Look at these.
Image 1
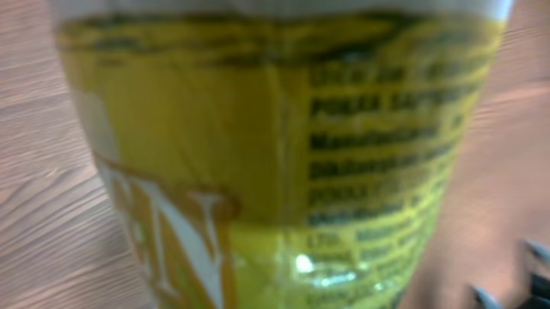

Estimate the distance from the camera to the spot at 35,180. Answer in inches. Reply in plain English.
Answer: Looks like 13.0 inches.
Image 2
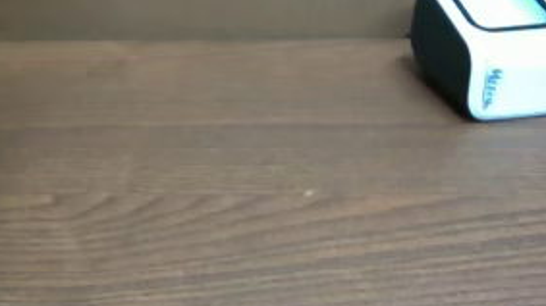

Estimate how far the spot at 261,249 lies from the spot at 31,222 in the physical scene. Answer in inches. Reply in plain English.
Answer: Approximately 5.5 inches.
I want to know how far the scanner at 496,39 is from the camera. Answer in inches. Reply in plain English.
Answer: The depth is 19.2 inches.
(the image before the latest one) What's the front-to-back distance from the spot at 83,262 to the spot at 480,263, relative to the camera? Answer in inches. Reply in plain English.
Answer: Just about 8.4 inches.
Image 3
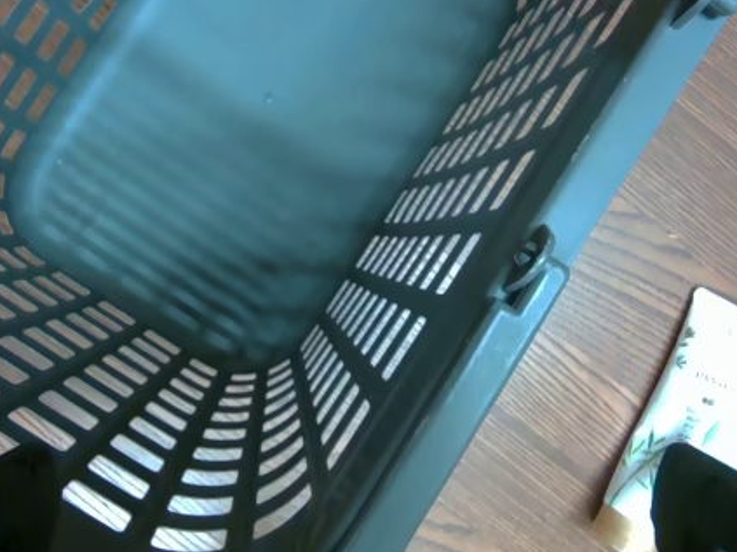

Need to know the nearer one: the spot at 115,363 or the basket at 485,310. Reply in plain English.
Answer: The basket at 485,310 is closest.
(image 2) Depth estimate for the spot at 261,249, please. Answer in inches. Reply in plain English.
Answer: Roughly 14.5 inches.
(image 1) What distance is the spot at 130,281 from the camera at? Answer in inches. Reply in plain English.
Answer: Somewhere near 13.9 inches.
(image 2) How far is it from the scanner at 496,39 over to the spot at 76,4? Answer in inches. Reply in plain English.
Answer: Somewhere around 14.7 inches.
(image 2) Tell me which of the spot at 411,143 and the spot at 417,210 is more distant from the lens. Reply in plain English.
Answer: The spot at 411,143, it's more distant.
